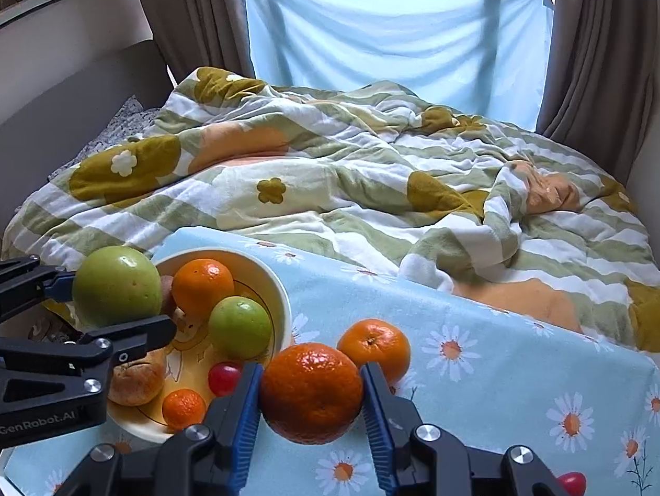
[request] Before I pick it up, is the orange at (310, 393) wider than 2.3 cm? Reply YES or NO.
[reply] YES.
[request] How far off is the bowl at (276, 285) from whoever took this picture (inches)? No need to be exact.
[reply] 11 in.
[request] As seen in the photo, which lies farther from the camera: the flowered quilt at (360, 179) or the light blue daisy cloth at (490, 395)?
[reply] The flowered quilt.
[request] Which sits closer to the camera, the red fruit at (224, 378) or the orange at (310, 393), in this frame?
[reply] The orange.
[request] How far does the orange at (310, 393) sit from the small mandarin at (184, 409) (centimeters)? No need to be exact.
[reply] 16 cm.
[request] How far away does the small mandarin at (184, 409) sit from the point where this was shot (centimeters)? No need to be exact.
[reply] 22 cm.
